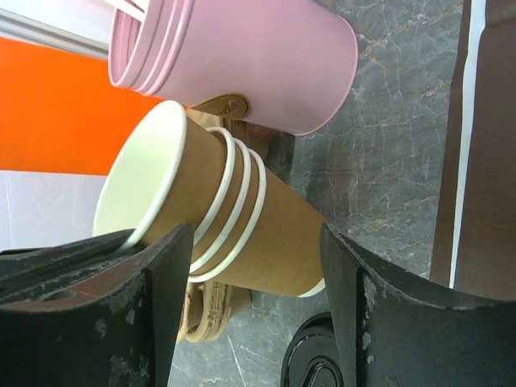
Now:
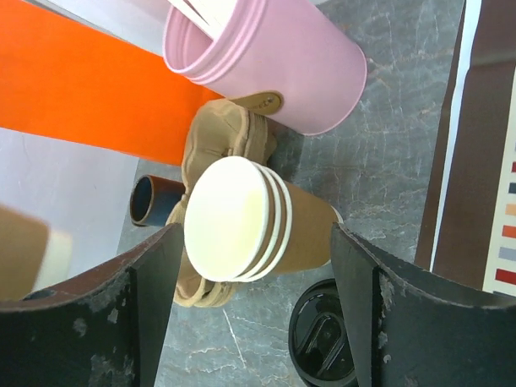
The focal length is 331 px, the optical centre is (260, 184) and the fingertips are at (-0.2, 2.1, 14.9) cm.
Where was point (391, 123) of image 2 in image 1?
[390, 113]
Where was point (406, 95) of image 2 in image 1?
[405, 74]
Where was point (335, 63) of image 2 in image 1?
[311, 47]
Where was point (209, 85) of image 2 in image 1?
[157, 95]
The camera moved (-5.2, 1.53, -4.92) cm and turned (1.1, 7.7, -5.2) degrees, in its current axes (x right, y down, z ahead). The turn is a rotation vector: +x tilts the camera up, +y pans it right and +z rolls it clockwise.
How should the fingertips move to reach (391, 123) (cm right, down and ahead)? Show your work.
Same point in image 1: (390, 113)
Lens distortion: small
Corrected for the turn = (390, 113) rotated by (-1.1, -7.7, 5.2) degrees = (346, 132)
Parallax in x = 346 - 391 = -45 px
Pixels from centre = 346 - 260 = 86 px
Depth = (focal length * move right - pixels from centre * move ahead) / parallax = (331 * (-5.2) - 86 * (-4.92)) / (-45) = (-1721.2 - (-423.12)) / (-45) = -1298.08 / (-45) = 28.8 cm
Right of the camera = (x - centre x) * depth / focal length = (391 - 260) * 28.8 / 331 = 11.4 cm
Down from the camera = (y - centre y) * depth / focal length = (123 - 184) * 28.8 / 331 = -5.3 cm
From the fingertips = (right, down, depth) - fingertips = (11.4, -5.3, 28.8) - (-0.2, 2.1, 14.9) = (11.6, -7.4, 13.9) cm
Between the fingers? no
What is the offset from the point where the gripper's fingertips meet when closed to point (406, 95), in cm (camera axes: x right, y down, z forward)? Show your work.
Same point in image 1: (405, 74)
Lens distortion: small
Corrected for the turn = (405, 74) rotated by (-1.1, -7.7, 5.2) degrees = (362, 97)
Parallax in x = 362 - 406 = -44 px
Pixels from centre = 362 - 260 = 102 px
Depth = (focal length * move right - pixels from centre * move ahead) / parallax = (331 * (-5.2) - 102 * (-4.92)) / (-44) = (-1721.2 - (-501.84)) / (-44) = -1219.36 / (-44) = 27.7 cm
Right of the camera ~ 12.3 cm
Down from the camera ~ -7.6 cm
From the fingertips = (right, down, depth) - fingertips = (12.3, -7.6, 27.7) - (-0.2, 2.1, 14.9) = (12.5, -9.7, 12.8) cm
Between the fingers? no
